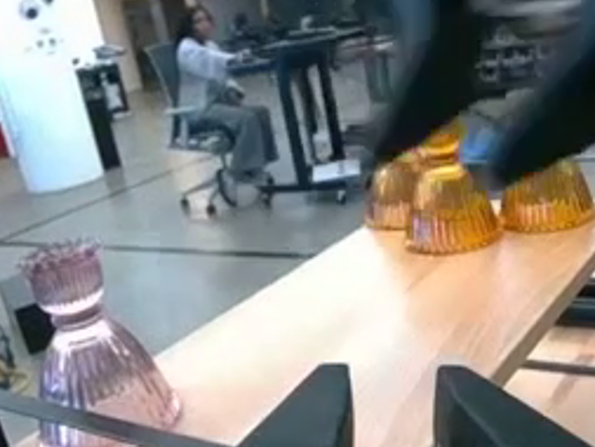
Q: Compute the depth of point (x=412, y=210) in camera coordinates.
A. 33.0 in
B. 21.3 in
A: B
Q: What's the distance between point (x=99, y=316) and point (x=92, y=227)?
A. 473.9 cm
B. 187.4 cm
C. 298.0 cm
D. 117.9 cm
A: A
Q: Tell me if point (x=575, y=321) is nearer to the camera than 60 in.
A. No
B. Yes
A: B
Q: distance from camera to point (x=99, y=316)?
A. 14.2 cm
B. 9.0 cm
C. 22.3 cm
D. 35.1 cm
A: D
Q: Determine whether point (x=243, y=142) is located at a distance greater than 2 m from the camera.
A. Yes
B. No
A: A
